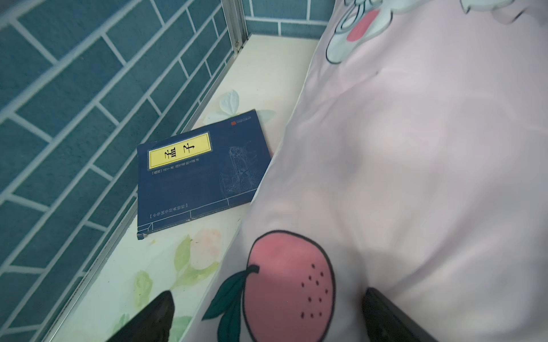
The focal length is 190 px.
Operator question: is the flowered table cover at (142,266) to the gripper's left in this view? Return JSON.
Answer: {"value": true}
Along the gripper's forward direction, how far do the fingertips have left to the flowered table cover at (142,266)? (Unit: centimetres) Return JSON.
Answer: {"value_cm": 10.0}
